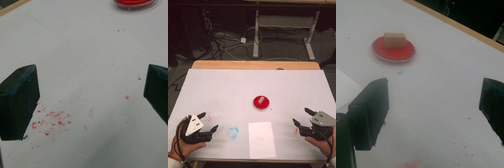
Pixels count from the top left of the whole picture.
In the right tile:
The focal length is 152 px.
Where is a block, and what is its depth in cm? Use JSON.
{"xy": [395, 40], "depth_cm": 26.1}
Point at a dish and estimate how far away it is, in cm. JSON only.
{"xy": [393, 50], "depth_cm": 27.0}
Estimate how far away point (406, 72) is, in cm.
26.0
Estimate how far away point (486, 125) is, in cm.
21.9
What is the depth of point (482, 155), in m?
0.186
